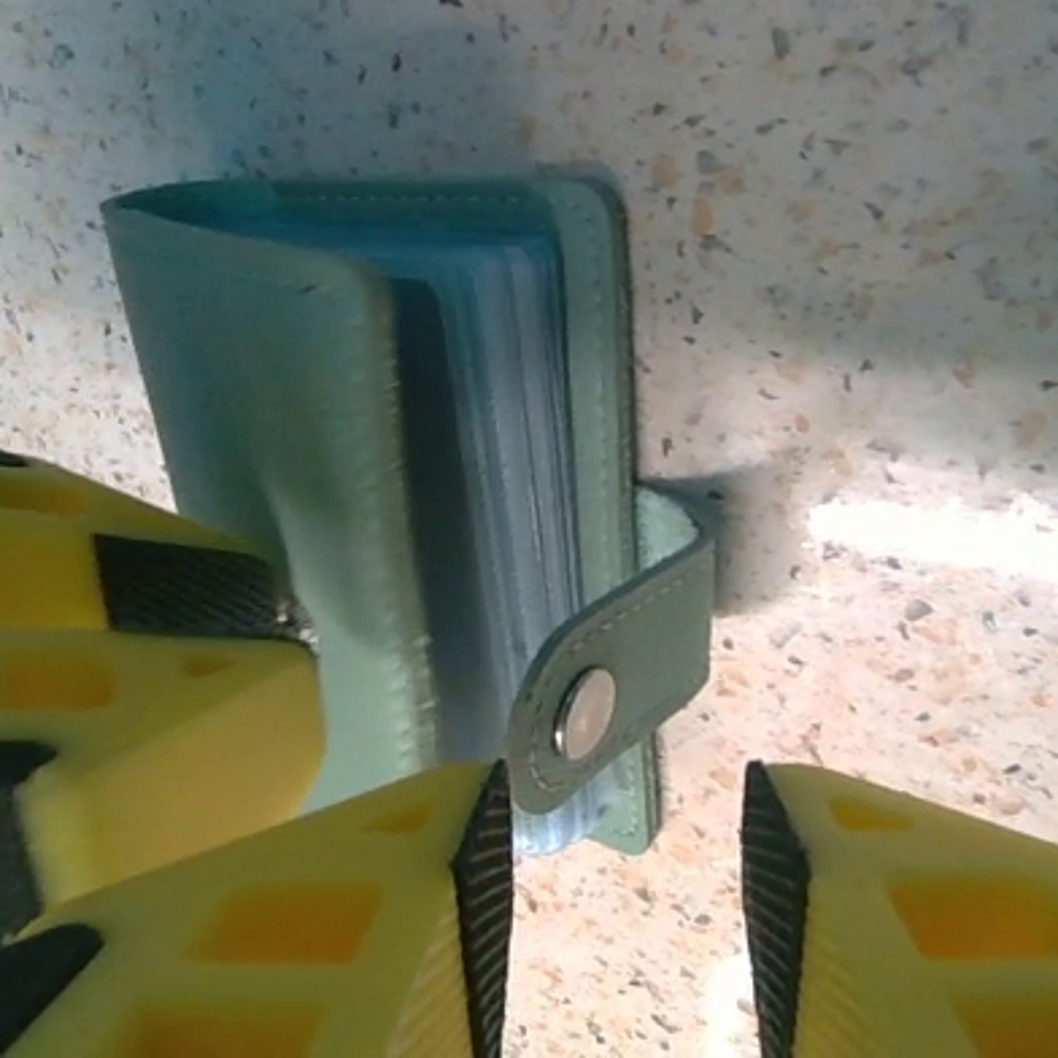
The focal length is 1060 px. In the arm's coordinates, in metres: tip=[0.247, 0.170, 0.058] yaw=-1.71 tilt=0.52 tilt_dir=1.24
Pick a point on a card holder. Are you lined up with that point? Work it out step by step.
Card holder: pixel (376, 354)
Spot straight below the gripper: (823, 566)
Gap right in the picture ≈ -0.038 m
Gap up in the picture ≈ 0.032 m
Picture right, in the arm's axes = (cos(yaw), sin(yaw)) = (cos(-1.71), sin(-1.71)) = (-0.139, -0.990)
Picture up, in the arm's axes = (-sin(yaw), cos(yaw)) = (0.990, -0.139)
Move = gap right × picture right + gap up × picture up = -0.038 × (-0.139, -0.990) + 0.032 × (0.990, -0.139) = (0.037, 0.033) m
New position = tip + move = (0.247, 0.170) + (0.037, 0.033) = (0.284, 0.203) m
Length of the move = √(0.037² + 0.033²) = 0.050 m
Lined up (within 0.02 m)? 0.050 ≥ 0.02, so no
